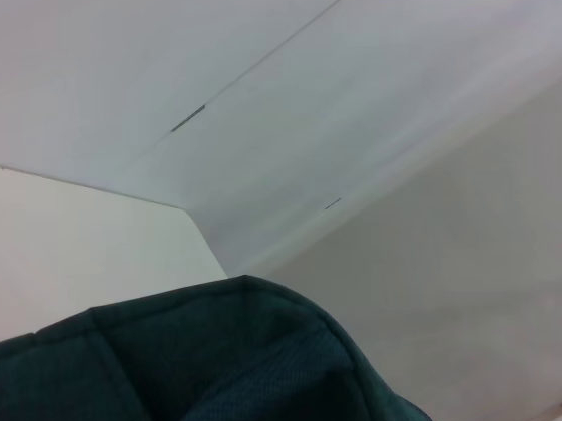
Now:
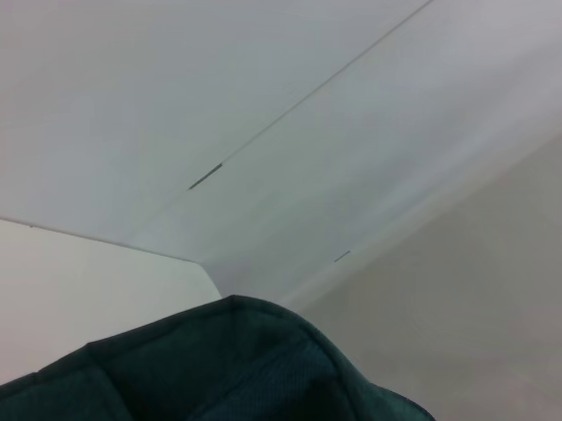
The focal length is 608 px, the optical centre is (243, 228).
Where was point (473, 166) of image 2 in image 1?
[467, 114]
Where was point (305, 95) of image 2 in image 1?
[293, 33]
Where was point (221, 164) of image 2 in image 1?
[205, 106]
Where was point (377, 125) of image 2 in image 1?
[369, 68]
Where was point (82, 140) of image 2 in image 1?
[54, 76]
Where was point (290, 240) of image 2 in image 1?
[278, 187]
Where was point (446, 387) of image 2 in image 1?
[431, 335]
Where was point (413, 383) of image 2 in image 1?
[399, 330]
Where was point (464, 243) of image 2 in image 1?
[455, 192]
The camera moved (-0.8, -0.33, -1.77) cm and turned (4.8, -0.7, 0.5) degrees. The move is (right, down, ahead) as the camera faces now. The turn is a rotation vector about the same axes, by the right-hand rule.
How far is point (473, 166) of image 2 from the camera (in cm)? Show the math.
Same point in image 1: (467, 114)
Lens distortion: small
With the camera's turn undone = (467, 114) rotated by (-4.8, 0.7, -0.5) degrees = (472, 164)
Disparity in y = 164 − 166 = -2 px, too small to triangulate
Depth by eye ≈ 127.2 cm
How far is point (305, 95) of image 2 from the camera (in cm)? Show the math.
Same point in image 1: (293, 33)
Lens distortion: small
With the camera's turn undone = (293, 33) rotated by (-4.8, 0.7, -0.5) degrees = (298, 87)
Disparity in y = 87 − 95 = -8 px, too small to triangulate
Depth by eye ≈ 59.1 cm
